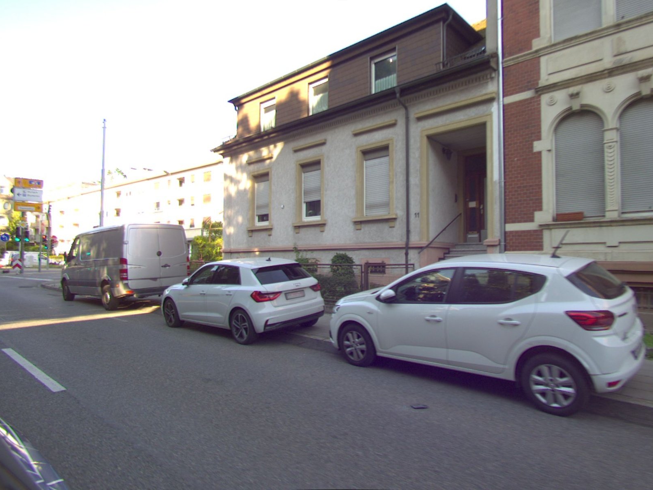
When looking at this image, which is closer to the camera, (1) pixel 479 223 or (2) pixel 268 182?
(1) pixel 479 223

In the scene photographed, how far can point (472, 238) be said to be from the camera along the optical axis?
11.9m

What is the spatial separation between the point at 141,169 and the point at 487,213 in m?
65.0

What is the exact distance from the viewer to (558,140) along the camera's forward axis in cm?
871

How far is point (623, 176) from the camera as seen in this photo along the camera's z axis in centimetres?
785

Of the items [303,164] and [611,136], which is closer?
[611,136]

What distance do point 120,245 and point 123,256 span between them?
320 mm

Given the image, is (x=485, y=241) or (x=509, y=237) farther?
(x=485, y=241)

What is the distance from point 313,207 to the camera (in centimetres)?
1470

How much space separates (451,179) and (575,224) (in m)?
4.18

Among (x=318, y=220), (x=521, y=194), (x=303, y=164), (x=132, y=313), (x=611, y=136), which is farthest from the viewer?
(x=303, y=164)

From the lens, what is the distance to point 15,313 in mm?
10505

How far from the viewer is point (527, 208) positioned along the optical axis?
8914 mm

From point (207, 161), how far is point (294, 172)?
3802 centimetres

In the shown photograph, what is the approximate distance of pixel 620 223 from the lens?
302 inches

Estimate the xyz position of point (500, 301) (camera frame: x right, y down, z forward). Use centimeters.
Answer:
(187, 59, 431)

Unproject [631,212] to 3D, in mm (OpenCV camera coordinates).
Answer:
(6027, -635, 7776)

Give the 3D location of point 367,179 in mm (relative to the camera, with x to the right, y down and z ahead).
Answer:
(1249, -1937, 12333)

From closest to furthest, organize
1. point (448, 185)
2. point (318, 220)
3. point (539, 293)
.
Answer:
point (539, 293), point (448, 185), point (318, 220)

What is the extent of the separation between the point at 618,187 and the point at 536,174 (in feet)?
5.18

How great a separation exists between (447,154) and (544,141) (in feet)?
9.95

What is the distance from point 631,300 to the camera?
3.86 m

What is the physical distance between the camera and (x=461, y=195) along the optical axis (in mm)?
11995
